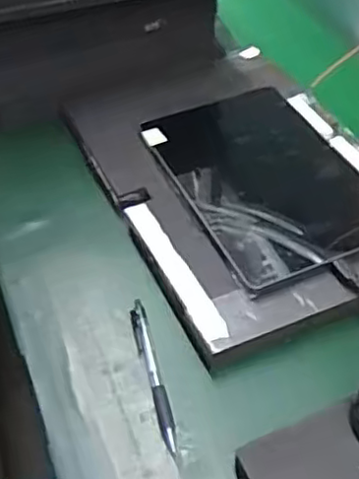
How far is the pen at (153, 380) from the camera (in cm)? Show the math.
Opposite edges: (133, 303), (176, 461)
Real size parallel to the image plane ≈ 13.3 cm
Size in the image = √((176 - 133)² + (461 - 303)²) = 164 px
Focal length ≈ 660 px
Distance from the camera = focal length × real size / size in the image = 660 × 13.3 / 164 = 53.5 cm
